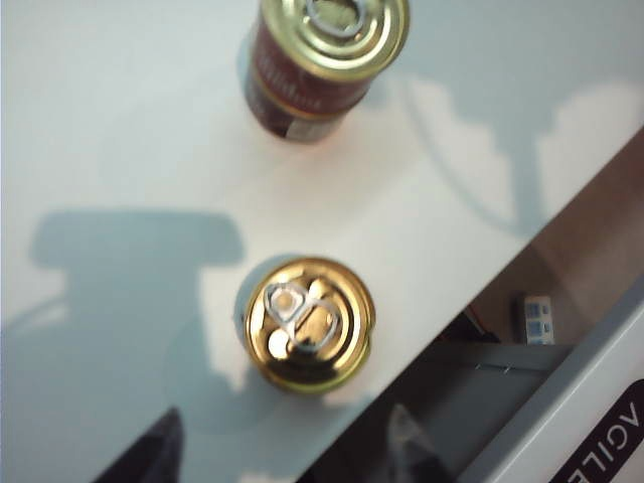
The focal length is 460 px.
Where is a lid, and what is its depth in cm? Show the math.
Position in the image: (309, 311)
Edge pixels: (309, 259), (309, 392)
Apparent size = 392 - 259 = 133 px
Real size ~ 5.3 cm
Depth = focal length * real size / apparent size = 460 * 5.3 / 133 = 18.3 cm
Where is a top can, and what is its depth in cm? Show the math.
Position in the image: (343, 40)
Edge pixels: (276, 41), (405, 41)
Apparent size = 405 - 276 = 129 px
Real size ~ 4.7 cm
Depth = focal length * real size / apparent size = 460 * 4.7 / 129 = 16.8 cm
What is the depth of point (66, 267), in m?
0.196
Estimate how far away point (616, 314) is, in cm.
29.1
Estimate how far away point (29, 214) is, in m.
0.194
